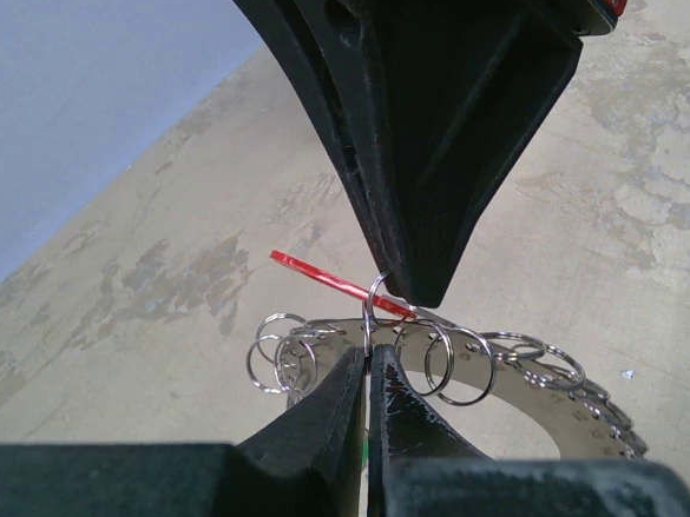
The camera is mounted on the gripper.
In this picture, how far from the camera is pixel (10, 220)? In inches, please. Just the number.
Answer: 24.0
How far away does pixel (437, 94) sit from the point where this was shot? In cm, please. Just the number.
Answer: 12.0
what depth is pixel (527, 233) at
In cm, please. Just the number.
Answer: 34.0
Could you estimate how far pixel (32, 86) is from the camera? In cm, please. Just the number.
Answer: 60.5
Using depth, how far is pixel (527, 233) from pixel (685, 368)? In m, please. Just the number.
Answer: 0.134
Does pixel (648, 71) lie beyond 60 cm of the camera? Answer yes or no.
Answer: No
